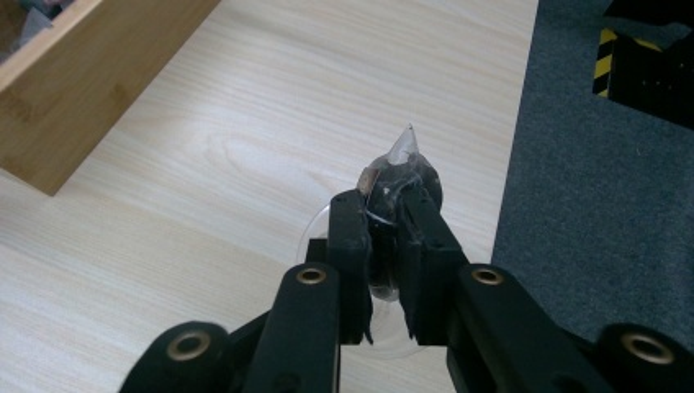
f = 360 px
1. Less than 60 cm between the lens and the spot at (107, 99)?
yes
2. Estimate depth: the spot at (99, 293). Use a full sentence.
The spot at (99, 293) sits 21.9 cm from the camera.
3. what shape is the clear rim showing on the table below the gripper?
round, like a circle
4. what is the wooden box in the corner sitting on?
the light wood table
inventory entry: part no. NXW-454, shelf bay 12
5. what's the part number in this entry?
NXW-454
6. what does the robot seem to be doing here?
it seems to be gripping a dark object with clear plastic on it, over the table.
